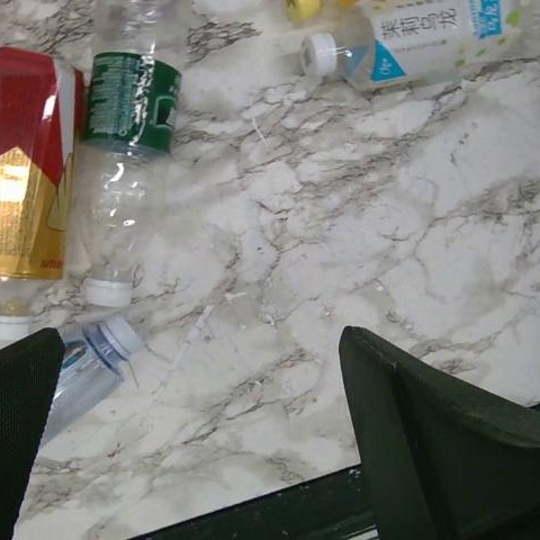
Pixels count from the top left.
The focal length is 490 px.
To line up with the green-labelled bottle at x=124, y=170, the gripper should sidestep left.
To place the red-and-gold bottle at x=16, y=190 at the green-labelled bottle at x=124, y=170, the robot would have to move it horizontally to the right in the image.
